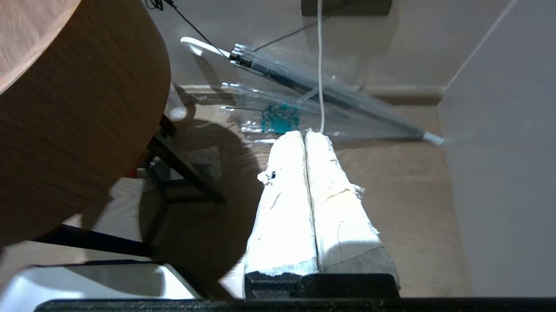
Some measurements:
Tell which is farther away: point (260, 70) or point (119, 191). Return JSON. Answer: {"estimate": "point (119, 191)"}
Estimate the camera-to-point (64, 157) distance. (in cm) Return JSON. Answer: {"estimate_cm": 24.7}
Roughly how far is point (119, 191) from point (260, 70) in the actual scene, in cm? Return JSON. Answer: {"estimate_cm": 51.8}
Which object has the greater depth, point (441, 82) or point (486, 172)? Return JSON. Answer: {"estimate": "point (441, 82)"}
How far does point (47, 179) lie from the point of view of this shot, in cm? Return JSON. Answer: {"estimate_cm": 24.7}
